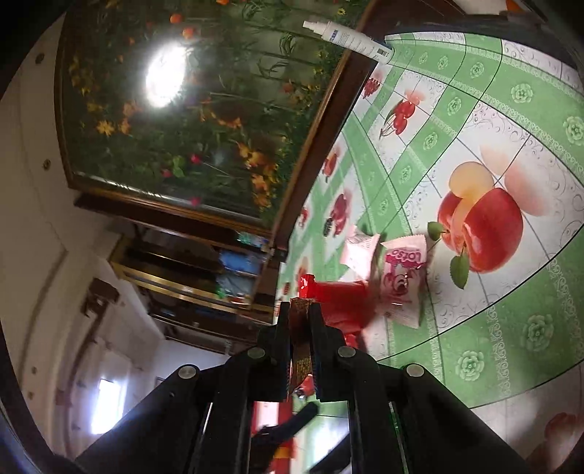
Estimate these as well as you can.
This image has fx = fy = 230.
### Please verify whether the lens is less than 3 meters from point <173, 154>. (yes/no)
Yes

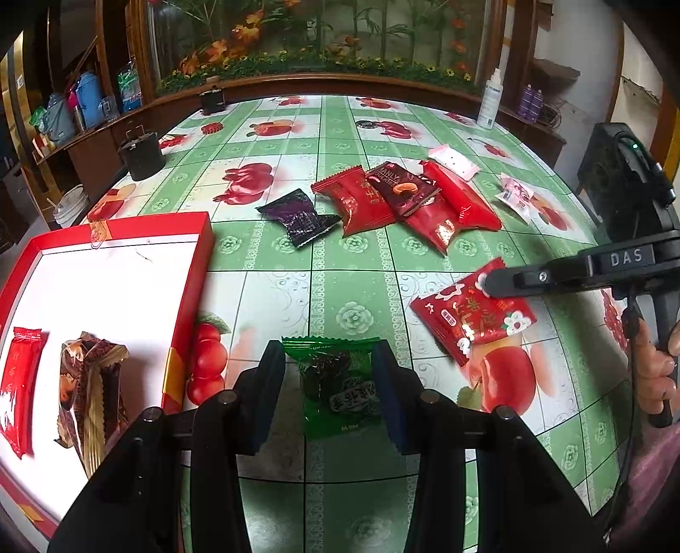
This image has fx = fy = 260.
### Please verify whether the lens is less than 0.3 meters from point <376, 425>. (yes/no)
Yes

